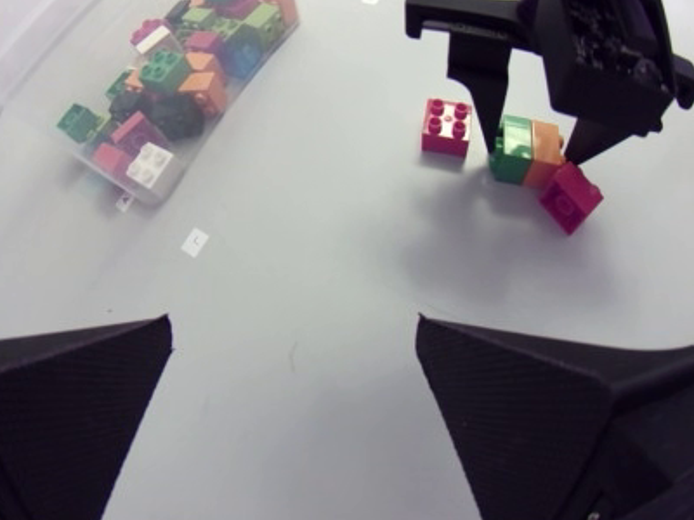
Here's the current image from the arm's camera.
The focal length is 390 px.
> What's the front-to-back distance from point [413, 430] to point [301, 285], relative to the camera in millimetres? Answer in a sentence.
From the camera, point [301, 285] is more distant than point [413, 430] by 36 mm.
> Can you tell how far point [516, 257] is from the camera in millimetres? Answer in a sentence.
The estimated depth of point [516, 257] from the camera is 226 mm.
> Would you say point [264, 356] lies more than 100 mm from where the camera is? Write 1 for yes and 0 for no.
1
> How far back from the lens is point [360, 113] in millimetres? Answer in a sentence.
The camera sees point [360, 113] at a depth of 275 mm.
